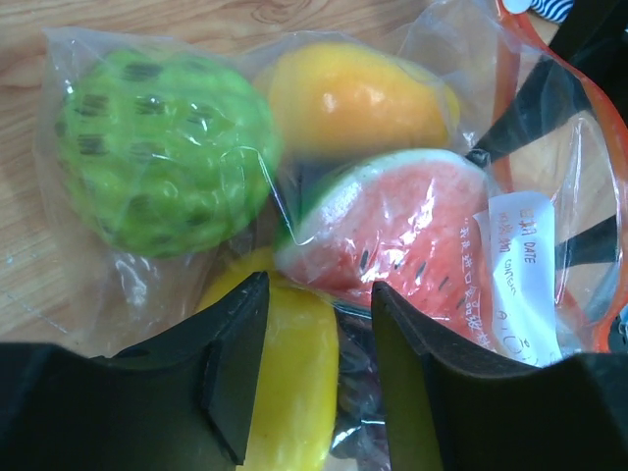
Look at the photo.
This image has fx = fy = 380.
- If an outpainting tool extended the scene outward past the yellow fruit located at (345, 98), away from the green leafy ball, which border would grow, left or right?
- right
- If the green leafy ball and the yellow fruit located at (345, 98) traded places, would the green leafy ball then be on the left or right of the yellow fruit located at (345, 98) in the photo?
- right
